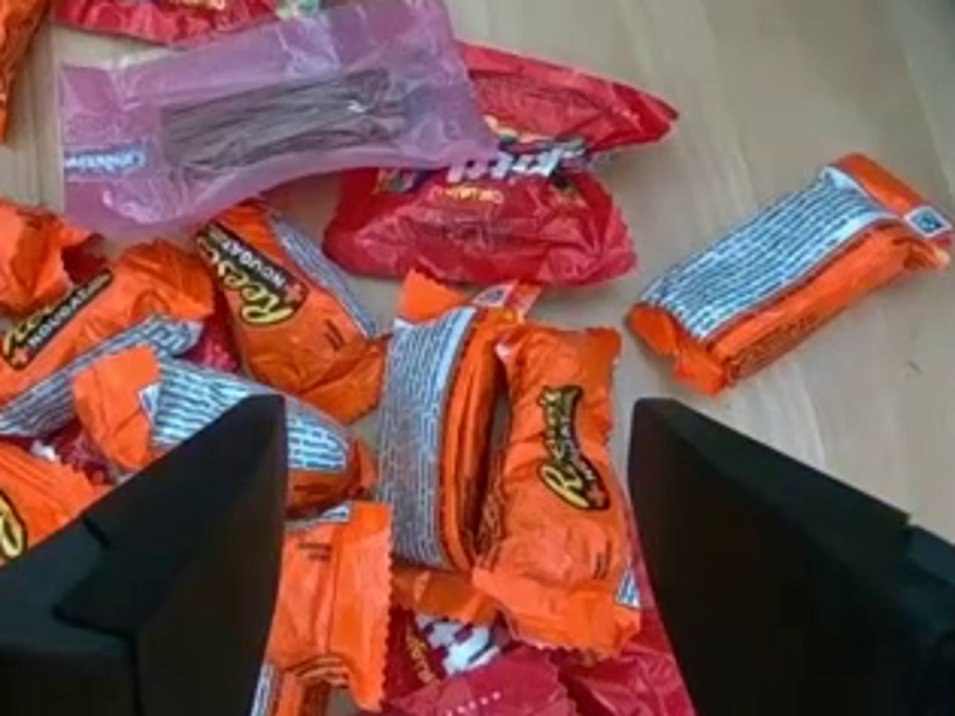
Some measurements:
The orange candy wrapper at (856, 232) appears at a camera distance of 9 inches.
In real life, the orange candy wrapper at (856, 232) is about 3 inches long.
